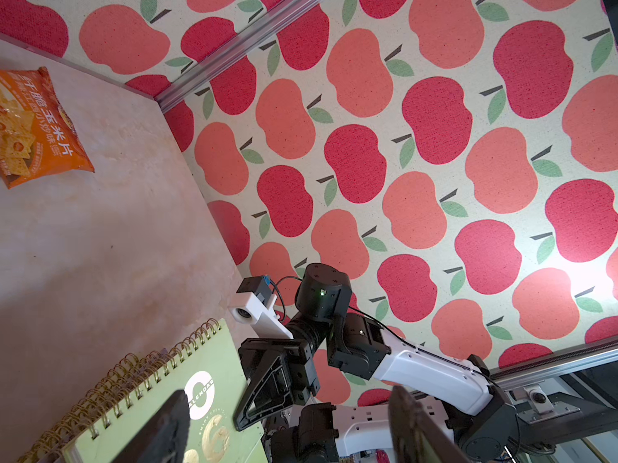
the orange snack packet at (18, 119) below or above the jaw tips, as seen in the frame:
above
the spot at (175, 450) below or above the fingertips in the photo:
below
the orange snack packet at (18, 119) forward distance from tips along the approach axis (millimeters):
264
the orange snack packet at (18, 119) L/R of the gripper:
left
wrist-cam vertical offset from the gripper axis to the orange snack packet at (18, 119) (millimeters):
64 up
